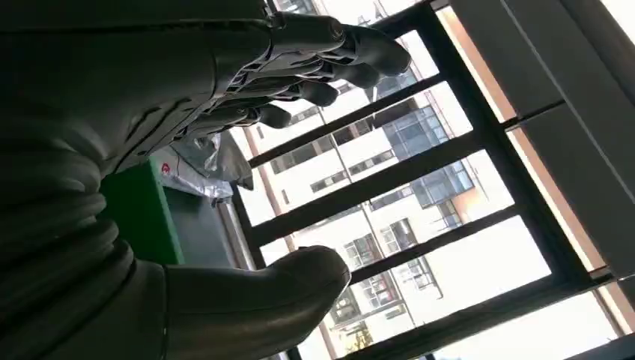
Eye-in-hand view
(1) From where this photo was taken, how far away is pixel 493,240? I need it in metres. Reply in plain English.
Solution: The estimated depth of pixel 493,240 from the camera is 1.947m.
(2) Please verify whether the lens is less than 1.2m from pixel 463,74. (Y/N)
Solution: N.
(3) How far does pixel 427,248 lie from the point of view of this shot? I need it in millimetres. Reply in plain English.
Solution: Pixel 427,248 has a depth from the camera of 2025mm.
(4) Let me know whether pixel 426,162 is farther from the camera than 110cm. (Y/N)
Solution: Y.
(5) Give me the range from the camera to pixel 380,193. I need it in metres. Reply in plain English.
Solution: The depth of pixel 380,193 is 2.156m.
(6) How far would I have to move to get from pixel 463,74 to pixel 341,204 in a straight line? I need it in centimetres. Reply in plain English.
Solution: The direct distance between pixel 463,74 and pixel 341,204 works out to 117.4cm.
